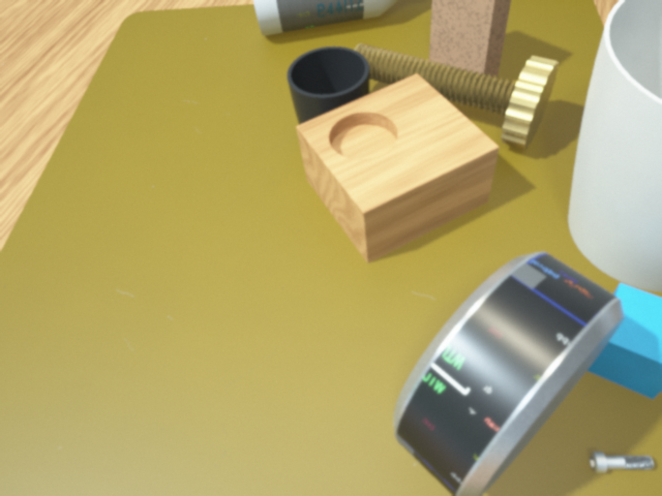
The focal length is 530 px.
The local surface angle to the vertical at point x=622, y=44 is 5 deg.
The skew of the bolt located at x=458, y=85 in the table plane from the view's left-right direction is 30 deg.
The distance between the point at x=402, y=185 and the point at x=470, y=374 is 11.5 cm.
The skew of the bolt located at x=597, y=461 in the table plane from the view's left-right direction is 2 deg.
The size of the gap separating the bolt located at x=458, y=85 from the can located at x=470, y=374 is 10.2 cm.
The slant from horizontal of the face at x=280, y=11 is 90 deg.
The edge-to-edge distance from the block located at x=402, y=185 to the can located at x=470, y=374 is 6.5 cm.
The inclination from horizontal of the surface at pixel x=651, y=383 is 90 deg.
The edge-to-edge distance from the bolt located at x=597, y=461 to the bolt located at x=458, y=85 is 15.6 cm.
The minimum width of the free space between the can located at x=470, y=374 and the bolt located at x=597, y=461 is 1.8 cm.
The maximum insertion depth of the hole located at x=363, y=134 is 0.9 cm.
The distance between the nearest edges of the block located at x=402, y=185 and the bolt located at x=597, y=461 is 12.3 cm.
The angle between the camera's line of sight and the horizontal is 54 deg.
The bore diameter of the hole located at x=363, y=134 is 3.5 cm.
